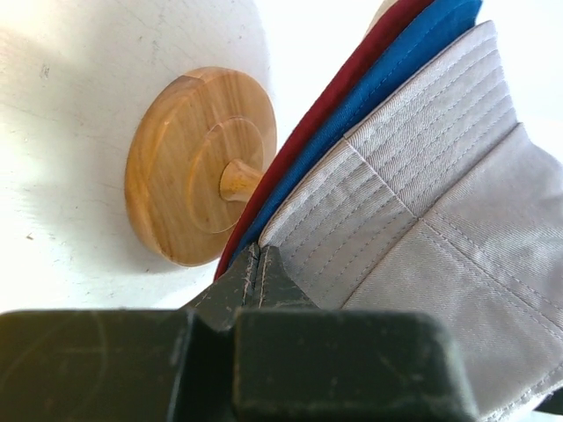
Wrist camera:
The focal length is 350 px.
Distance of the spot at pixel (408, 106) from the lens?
about 5.7 in
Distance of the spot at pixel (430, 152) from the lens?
about 6.1 in
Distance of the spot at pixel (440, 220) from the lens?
about 6.2 in
